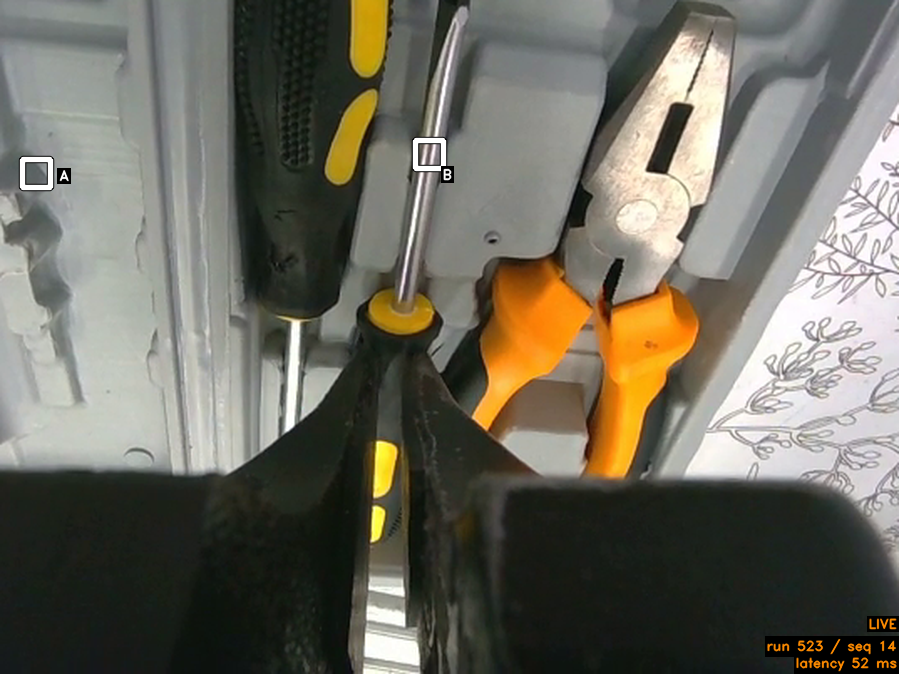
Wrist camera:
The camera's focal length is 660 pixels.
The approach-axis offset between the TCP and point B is 0.3 inches.
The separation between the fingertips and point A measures 3.3 inches.
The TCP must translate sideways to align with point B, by 0.3 inches to the right.
